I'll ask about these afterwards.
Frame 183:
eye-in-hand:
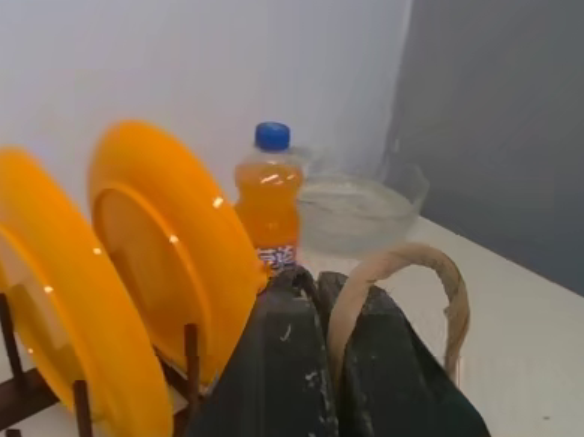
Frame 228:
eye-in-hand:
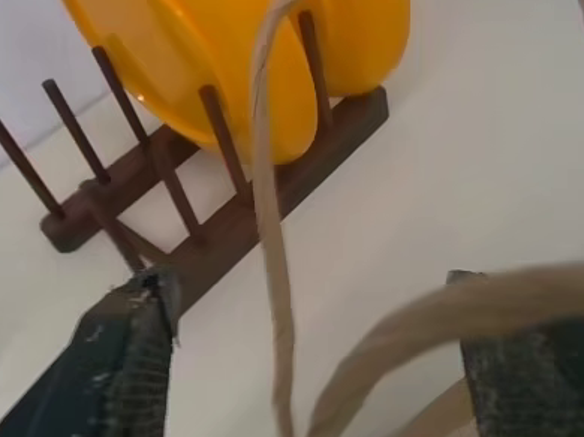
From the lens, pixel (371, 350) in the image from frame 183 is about 7 centimetres away.
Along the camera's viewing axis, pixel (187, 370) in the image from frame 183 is 35 centimetres out.
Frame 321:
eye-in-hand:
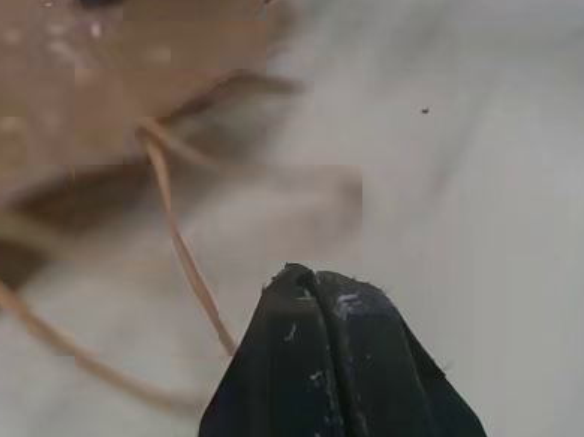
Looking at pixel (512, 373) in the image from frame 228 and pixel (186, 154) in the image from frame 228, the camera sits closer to pixel (512, 373) in the image from frame 228.
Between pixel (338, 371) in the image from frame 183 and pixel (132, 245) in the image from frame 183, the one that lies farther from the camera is pixel (132, 245) in the image from frame 183.
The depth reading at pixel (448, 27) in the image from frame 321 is 33 centimetres.
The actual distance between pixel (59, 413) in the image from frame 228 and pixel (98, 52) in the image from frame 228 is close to 30 centimetres.
